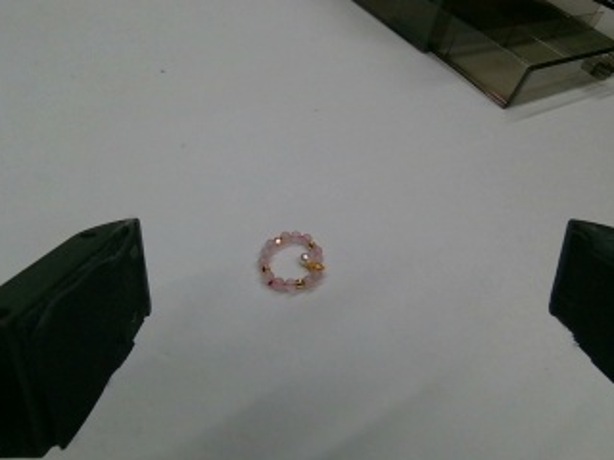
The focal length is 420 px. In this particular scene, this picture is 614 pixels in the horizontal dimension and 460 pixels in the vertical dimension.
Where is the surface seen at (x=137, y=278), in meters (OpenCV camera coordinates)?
(-0.035, 0.010, 0.088)

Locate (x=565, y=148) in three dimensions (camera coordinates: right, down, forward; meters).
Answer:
(0.164, -0.052, 0.257)

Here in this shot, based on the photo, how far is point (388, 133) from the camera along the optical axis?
237 millimetres

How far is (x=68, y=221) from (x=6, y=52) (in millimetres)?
135

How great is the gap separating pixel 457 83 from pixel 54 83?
251 mm

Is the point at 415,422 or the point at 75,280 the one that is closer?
the point at 75,280

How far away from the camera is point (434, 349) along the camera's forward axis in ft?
0.49

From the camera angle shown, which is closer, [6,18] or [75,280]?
[75,280]

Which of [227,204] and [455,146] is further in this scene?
[455,146]

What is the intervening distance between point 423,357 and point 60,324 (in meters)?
0.12

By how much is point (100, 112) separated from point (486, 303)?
201mm

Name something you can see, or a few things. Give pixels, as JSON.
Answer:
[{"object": "bead ring", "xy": [292, 261]}]

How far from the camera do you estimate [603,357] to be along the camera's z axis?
76 millimetres

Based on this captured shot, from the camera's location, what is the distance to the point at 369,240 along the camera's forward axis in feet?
0.59

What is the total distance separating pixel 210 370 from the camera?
0.13 metres

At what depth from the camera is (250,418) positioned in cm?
12.5

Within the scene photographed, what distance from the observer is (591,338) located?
79 millimetres

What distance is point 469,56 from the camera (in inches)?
11.41
